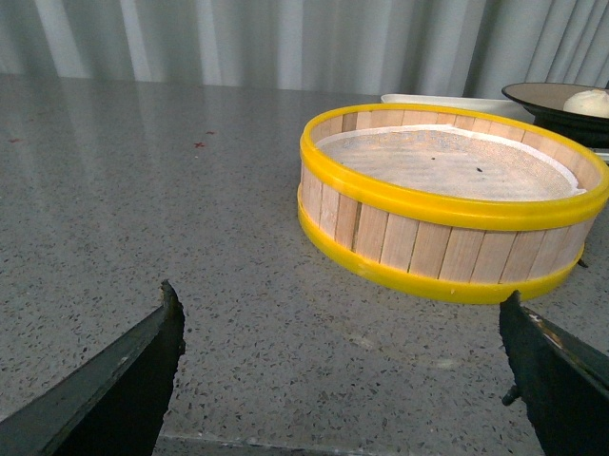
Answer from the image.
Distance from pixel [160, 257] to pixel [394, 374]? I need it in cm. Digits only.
16.6
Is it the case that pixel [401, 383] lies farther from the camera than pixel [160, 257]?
no
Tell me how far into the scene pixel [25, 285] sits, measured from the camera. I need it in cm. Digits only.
22.7
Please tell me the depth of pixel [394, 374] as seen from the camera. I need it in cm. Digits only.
18.2
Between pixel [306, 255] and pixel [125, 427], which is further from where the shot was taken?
pixel [306, 255]
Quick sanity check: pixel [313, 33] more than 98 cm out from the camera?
no
